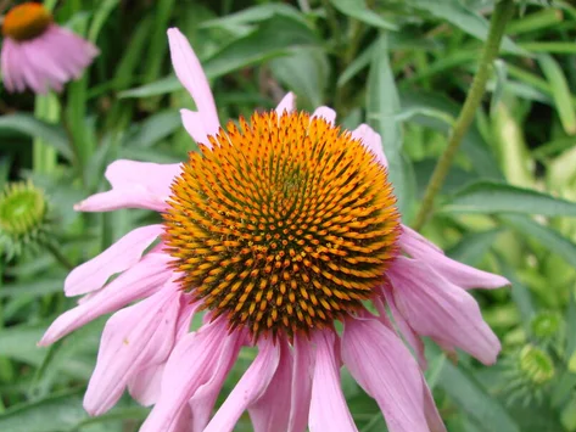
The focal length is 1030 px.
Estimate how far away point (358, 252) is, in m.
0.177
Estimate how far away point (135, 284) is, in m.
0.185
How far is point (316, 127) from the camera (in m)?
0.183
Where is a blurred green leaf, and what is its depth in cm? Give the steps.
Location: (240, 54)
Edge pixels: (123, 97), (306, 27)
Span in pixels = √((306 - 123)² + (97 - 27)²) = 196 px
Actual span ≈ 4.7 cm
Depth = focal length · actual span / span in pixels = 1030 · 4.7 / 196 = 24.7 cm
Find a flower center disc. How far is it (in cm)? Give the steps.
Location: (281, 224)
Edge pixels: (165, 239), (396, 209)
Span in pixels = √((396 - 165)² + (239 - 209)²) = 233 px
Actual span ≈ 4.0 cm
Depth = focal length · actual span / span in pixels = 1030 · 4.0 / 233 = 17.7 cm
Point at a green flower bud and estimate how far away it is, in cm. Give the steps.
Location: (21, 217)
Edge pixels: (20, 183), (21, 252)
Span in pixels = √((21 - 20)² + (252 - 183)²) = 69 px
Actual span ≈ 1.7 cm
Depth = focal length · actual span / span in pixels = 1030 · 1.7 / 69 = 25.4 cm
